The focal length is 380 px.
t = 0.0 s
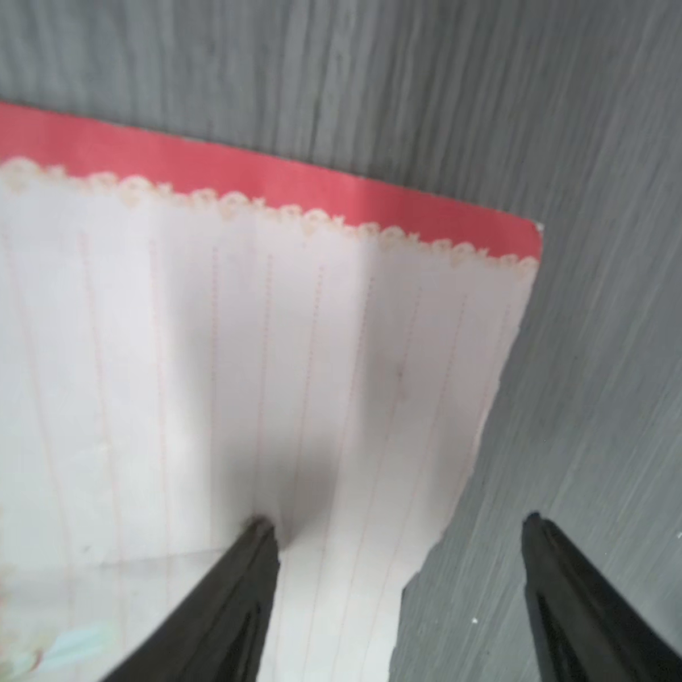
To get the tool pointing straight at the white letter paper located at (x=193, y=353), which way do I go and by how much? 3.6 cm to the left and 5.4 cm up
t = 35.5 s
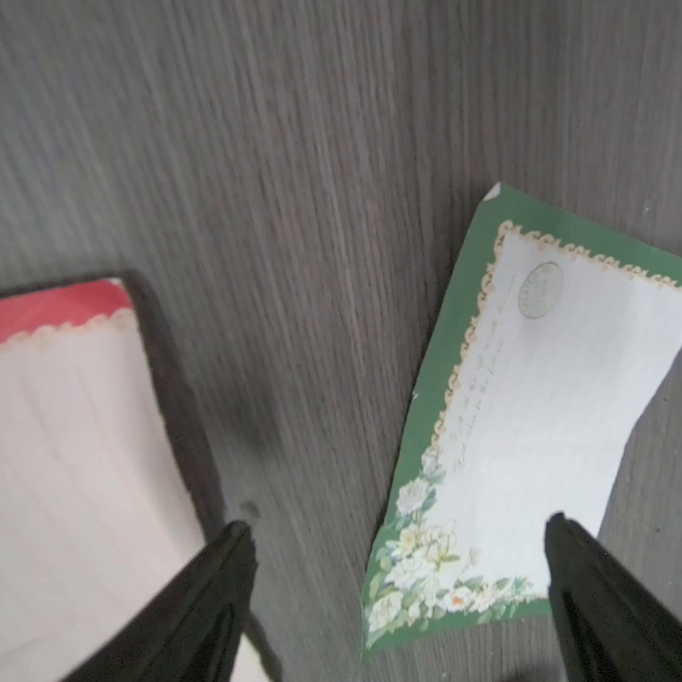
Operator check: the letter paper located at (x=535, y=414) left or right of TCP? right
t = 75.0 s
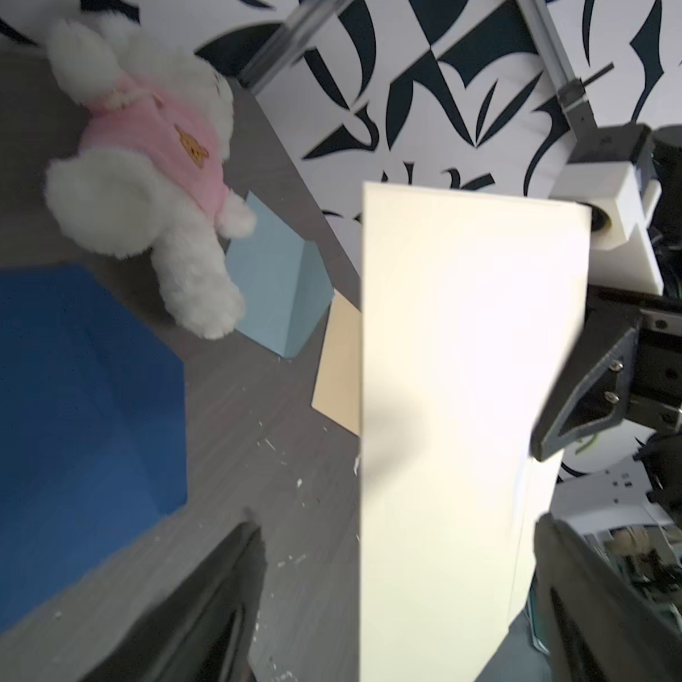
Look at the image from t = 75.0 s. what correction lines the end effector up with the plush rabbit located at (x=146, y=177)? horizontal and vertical 19.0 cm to the left and 5.3 cm up
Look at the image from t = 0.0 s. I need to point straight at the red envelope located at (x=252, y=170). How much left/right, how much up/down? 2.2 cm to the left and 8.2 cm up
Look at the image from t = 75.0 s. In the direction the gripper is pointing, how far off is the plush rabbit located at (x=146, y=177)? 24.7 cm
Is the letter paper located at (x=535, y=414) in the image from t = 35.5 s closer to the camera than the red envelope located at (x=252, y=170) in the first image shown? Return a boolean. false
